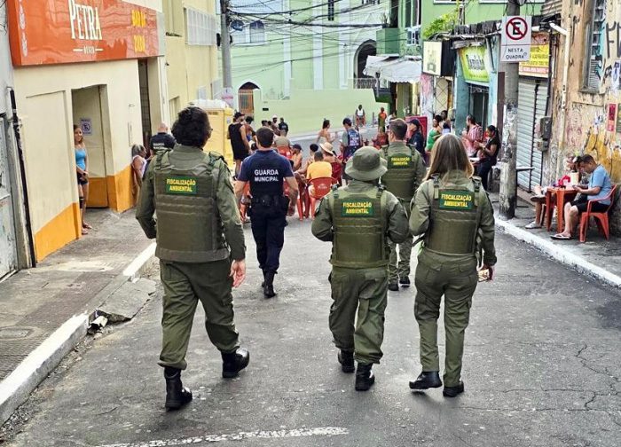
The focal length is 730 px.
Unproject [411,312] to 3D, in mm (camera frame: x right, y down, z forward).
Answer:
(990, 876, 7191)

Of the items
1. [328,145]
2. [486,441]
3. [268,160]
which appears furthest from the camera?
[328,145]

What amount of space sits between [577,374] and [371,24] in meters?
45.4

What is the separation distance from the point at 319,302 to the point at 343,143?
37.8 ft

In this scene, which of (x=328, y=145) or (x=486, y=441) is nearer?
(x=486, y=441)

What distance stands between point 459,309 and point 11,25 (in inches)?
263

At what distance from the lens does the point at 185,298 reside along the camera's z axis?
512 cm

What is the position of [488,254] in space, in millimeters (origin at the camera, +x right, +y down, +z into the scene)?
(1292, 229, 5312)

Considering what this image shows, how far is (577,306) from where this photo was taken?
24.4 feet

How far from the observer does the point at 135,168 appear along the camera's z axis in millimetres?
14258

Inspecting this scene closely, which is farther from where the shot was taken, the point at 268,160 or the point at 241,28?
the point at 241,28

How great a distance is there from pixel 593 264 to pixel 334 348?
14.0 feet

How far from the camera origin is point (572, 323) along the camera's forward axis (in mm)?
6852

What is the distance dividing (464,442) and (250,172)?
13.8ft

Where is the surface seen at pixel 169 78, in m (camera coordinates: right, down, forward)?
(-3.78, -3.90, 19.69)

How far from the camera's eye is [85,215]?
12750mm

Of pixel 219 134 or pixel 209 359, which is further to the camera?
pixel 219 134

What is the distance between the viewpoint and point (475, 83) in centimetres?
2083

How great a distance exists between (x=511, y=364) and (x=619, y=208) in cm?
570

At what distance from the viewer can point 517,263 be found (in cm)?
952

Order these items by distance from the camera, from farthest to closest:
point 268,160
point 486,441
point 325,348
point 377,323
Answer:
point 268,160 > point 325,348 > point 377,323 > point 486,441

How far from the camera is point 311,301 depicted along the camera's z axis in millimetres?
7797

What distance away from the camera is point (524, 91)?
53.8ft
